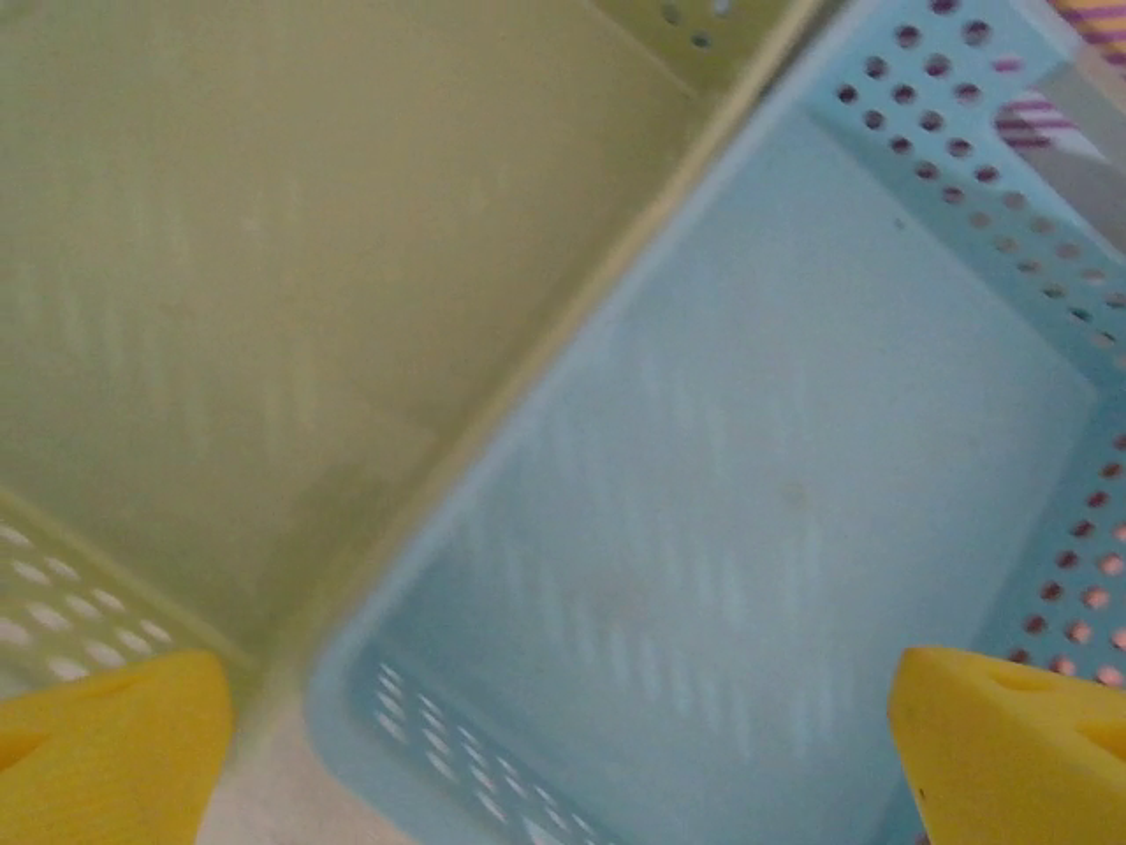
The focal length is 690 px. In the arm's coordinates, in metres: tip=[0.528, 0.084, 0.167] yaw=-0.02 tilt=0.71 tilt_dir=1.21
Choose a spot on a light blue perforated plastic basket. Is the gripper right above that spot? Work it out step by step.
Light blue perforated plastic basket: at (757, 493)
Where the gripper would land: (437, 620)
Offset right in the image ≈ 0.116 m
Offset up in the image ≈ 0.043 m
Image right, in the arm's axes = (cos(yaw), sin(yaw)) = (cos(-0.02), sin(-0.02)) = (1.000, -0.020)
Image up, in the arm's axes = (-sin(yaw), cos(yaw)) = (0.020, 1.000)
Move = offset right * image right + offset up * image up = 0.116 * (1.000, -0.020) + 0.043 * (0.020, 1.000) = (0.117, 0.041) m
Goal = tip + move = (0.528, 0.084) + (0.117, 0.041) = (0.645, 0.125) m
Distance to move = sqrt(0.117^2 + 0.041^2) = 0.124 m
Lined up (within 0.02 m)? 0.124 >= 0.02, so no
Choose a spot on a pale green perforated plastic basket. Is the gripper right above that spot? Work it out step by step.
Pale green perforated plastic basket: at (264, 300)
Where the gripper would land: (437, 620)
Offset right in the image ≈ -0.060 m
Offset up in the image ≈ 0.104 m
Image right, in the arm's axes = (cos(yaw), sin(yaw)) = (cos(-0.02), sin(-0.02)) = (1.000, -0.020)
Image up, in the arm's axes = (-sin(yaw), cos(yaw)) = (0.020, 1.000)
Move = offset right * image right + offset up * image up = -0.060 * (1.000, -0.020) + 0.104 * (0.020, 1.000) = (-0.058, 0.105) m
Goal = tip + move = (0.528, 0.084) + (-0.058, 0.105) = (0.470, 0.189) m
Distance to move = sqrt((-0.058)^2 + 0.105^2) = 0.120 m
Lined up (within 0.02 m)? 0.120 >= 0.02, so no
